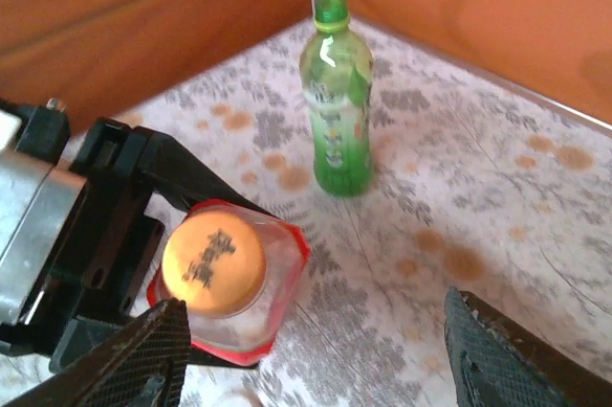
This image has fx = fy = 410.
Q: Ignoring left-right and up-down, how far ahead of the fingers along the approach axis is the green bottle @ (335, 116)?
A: 29cm.
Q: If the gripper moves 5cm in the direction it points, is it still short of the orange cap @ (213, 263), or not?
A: No.
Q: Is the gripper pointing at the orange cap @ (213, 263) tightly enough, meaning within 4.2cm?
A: Yes.
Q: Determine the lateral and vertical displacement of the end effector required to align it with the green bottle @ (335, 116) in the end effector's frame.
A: 2cm right; 5cm down.
